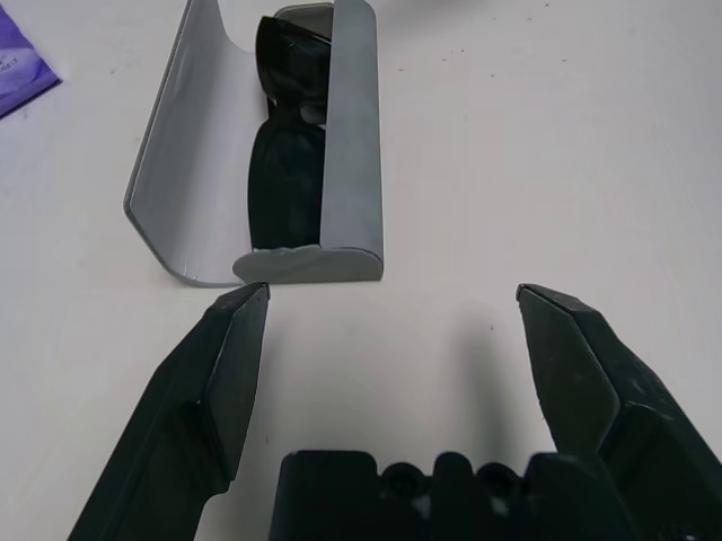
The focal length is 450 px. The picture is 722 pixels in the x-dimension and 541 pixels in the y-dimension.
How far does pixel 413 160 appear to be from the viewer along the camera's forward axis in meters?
0.204

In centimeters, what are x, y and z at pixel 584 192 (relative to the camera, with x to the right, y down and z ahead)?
(9.2, -3.2, 18.6)

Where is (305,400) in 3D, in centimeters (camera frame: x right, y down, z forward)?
(-2.1, 4.6, 15.6)

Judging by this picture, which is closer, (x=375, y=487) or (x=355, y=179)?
(x=375, y=487)

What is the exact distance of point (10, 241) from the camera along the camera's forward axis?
0.206 m

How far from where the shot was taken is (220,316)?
0.095 m

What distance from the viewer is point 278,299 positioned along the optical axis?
0.178 metres

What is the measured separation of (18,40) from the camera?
236mm

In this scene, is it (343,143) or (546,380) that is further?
(343,143)

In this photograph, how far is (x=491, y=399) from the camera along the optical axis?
0.492ft

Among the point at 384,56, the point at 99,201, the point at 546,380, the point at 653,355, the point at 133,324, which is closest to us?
the point at 546,380

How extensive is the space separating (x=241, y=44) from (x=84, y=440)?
22.3 cm

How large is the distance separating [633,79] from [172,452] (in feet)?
0.810

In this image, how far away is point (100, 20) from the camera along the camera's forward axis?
11.40 inches

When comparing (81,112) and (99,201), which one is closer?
(99,201)

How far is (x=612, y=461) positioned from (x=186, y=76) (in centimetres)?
21.2

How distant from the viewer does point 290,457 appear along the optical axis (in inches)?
2.61

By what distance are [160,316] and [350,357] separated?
0.080 metres

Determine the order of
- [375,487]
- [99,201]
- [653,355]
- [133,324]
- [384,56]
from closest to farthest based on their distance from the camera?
[375,487]
[653,355]
[133,324]
[99,201]
[384,56]

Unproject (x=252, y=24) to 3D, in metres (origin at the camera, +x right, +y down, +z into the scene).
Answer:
(-0.068, -0.150, 0.270)

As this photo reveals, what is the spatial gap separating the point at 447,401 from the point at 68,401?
141mm

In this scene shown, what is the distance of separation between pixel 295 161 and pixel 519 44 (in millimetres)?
142

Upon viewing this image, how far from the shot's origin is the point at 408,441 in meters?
0.146
